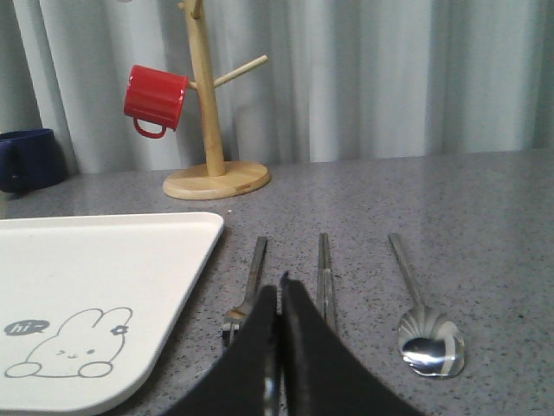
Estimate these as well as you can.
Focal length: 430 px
depth of the spot at [364, 388]: 67 mm
estimated depth of the spot at [314, 172]: 614 mm
the spot at [551, 233] depth from viewpoint: 384 mm
the spot at [254, 309] distance from lens: 97 mm
farther one between the spot at [501, 378] and the spot at [402, 81]: The spot at [402, 81]
the spot at [61, 318] depth from viewpoint: 312 mm
